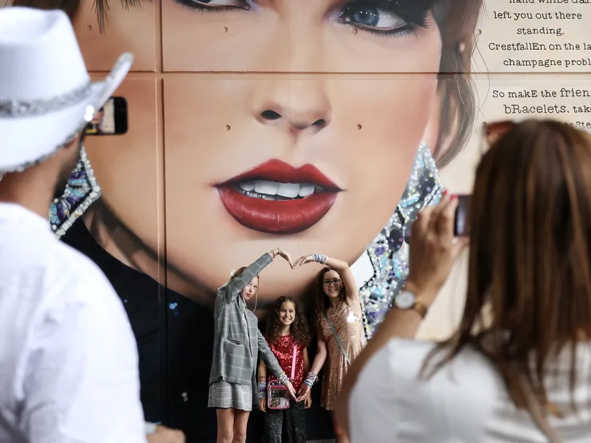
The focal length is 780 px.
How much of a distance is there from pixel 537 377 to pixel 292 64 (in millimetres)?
4689

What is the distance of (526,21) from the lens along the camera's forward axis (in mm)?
6076

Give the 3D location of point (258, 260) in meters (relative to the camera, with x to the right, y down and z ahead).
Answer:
(-0.26, 0.27, 5.56)

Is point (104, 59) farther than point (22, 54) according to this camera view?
Yes

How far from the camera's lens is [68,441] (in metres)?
1.03

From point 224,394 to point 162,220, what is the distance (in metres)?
1.29

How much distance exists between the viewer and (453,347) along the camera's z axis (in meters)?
1.28

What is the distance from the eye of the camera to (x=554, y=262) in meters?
1.27

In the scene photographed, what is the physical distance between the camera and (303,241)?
226 inches

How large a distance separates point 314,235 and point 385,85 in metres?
1.24

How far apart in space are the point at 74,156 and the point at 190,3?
4504 mm

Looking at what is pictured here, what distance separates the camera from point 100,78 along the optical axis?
221 inches

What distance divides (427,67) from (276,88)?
118 cm

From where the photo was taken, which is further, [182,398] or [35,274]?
[182,398]

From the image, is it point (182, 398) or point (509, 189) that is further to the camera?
point (182, 398)

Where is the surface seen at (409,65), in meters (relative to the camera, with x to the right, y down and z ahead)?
(0.85, -1.18, 5.88)

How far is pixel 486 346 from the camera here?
1.28 m

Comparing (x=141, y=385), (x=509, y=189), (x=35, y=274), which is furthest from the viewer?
(x=141, y=385)

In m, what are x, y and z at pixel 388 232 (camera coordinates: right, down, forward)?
(0.69, 0.08, 5.85)

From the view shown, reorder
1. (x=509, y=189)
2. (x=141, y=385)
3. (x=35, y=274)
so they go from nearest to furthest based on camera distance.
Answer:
(x=35, y=274) < (x=509, y=189) < (x=141, y=385)

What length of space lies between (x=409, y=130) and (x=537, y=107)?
3.47 feet

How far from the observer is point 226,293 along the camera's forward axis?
5462 millimetres

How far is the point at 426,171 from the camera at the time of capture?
5.91m
